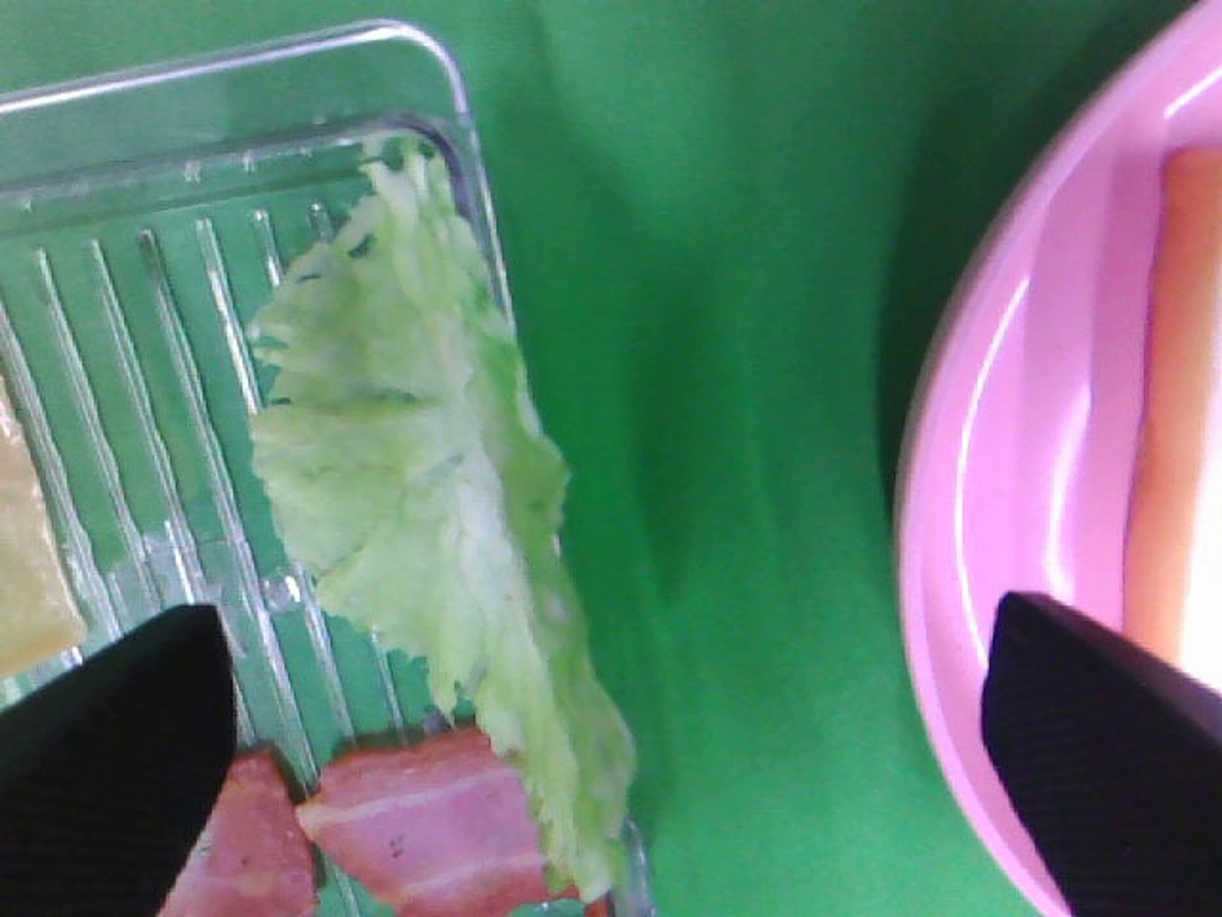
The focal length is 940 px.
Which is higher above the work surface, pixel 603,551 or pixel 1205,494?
Pixel 1205,494.

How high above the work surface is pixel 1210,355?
2.5 cm.

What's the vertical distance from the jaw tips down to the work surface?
6.9 cm.

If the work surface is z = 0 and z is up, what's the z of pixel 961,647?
1.9 cm.

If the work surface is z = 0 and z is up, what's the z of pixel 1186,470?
2.4 cm.

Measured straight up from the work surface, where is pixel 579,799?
5.9 cm.

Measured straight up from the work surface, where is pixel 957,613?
1.9 cm.

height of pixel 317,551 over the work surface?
0.0 cm.

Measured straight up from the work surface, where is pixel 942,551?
2.3 cm.

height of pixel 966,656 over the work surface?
1.9 cm.

